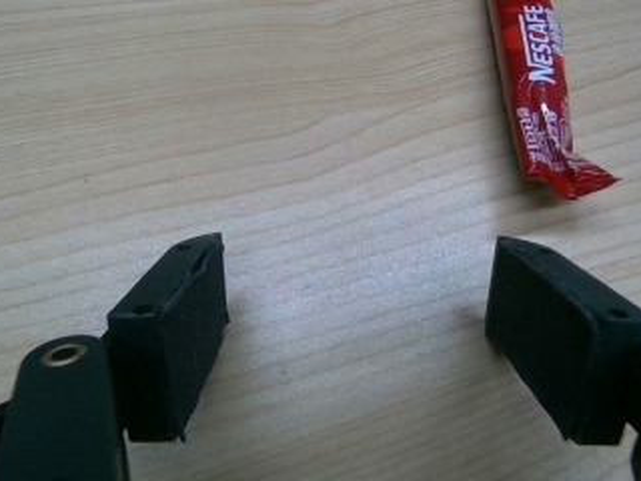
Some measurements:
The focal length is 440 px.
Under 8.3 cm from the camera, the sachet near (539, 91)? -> no
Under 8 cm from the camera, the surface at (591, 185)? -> no
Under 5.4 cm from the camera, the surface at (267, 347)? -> no
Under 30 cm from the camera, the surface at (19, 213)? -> yes
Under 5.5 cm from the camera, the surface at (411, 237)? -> no
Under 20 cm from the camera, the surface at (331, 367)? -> yes
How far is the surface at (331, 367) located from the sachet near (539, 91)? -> around 9.9 cm
